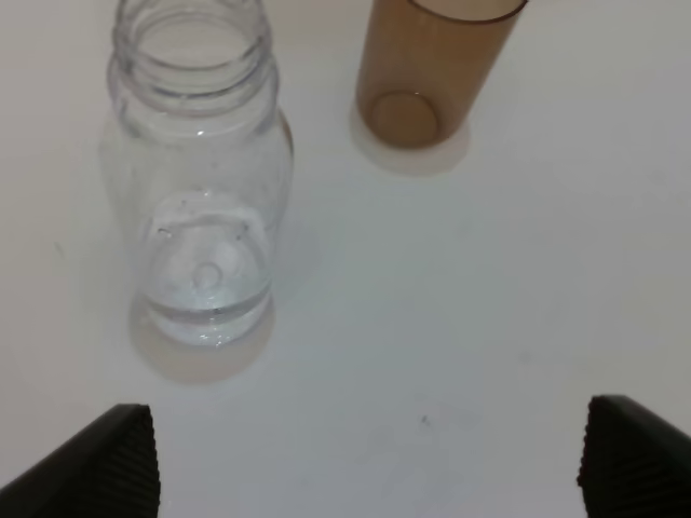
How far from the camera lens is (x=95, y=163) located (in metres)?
0.327

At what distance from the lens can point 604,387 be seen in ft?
0.968
